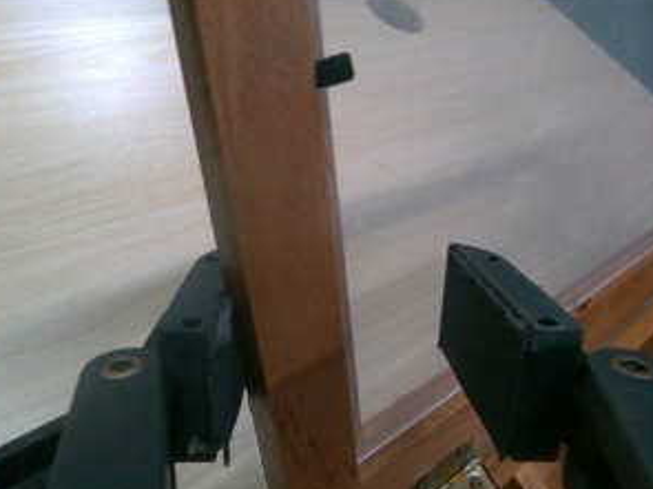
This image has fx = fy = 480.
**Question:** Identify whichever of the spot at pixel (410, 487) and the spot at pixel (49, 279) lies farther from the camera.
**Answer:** the spot at pixel (49, 279)

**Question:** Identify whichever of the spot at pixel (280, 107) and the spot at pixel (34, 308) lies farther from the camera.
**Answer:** the spot at pixel (34, 308)

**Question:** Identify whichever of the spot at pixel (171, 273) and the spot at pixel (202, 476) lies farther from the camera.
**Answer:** the spot at pixel (171, 273)

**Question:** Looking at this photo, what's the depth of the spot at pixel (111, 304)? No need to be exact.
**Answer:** 16 centimetres

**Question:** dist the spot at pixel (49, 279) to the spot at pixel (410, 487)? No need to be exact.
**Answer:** 13 centimetres

